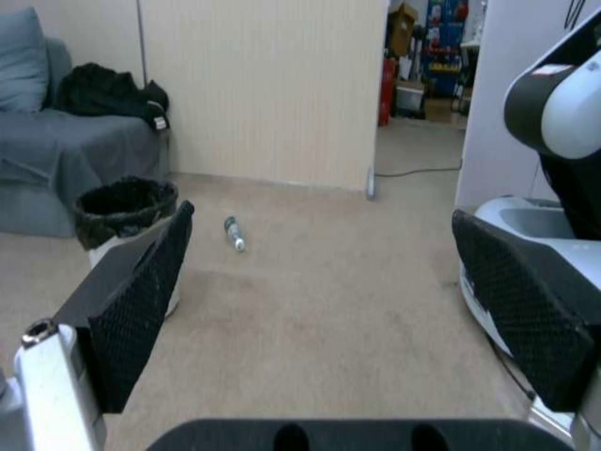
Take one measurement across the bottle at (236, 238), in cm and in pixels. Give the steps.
Real size ~ 13.8 cm
Edges: (228, 217), (241, 251)
Apparent size = sqrt((241 - 228)**2 + (251 - 217)**2) = 36 px
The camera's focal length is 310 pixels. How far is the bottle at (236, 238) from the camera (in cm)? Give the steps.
Distance = focal length * real size / apparent size = 310 * 13.8 / 36 = 118.8 cm
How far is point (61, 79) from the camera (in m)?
1.69
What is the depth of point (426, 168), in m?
2.24
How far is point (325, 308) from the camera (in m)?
0.92
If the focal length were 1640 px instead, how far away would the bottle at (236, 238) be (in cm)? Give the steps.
Distance = focal length * real size / apparent size = 1640 * 13.8 / 36 = 628.7 cm
